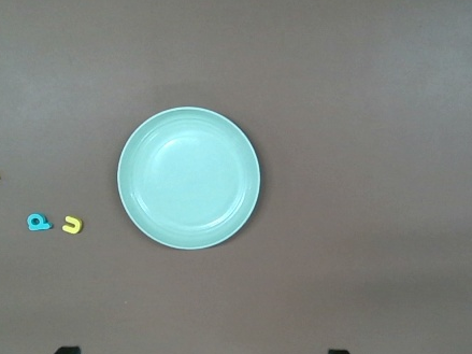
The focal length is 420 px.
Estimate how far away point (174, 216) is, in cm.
60.6
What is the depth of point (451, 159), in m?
0.59
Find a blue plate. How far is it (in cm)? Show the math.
Location: (188, 167)
Edges: (138, 127), (239, 228)
Size in pixels = √((239 − 138)² + (228 − 127)²) = 143 px
Actual size ≈ 19.7 cm
Distance from the camera = focal length × actual size ÷ size in pixels = 420 × 19.7 ÷ 143 = 57.9 cm
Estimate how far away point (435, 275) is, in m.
0.62
